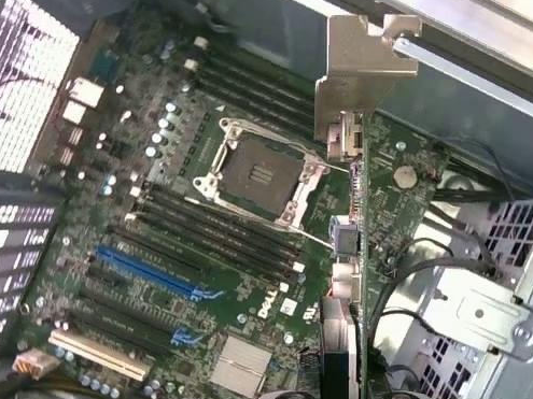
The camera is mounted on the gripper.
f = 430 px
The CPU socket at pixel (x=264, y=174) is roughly nine centimetres across.
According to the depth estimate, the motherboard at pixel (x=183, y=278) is thirty-seven centimetres from the camera.
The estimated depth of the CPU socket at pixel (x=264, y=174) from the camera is thirty-six centimetres.
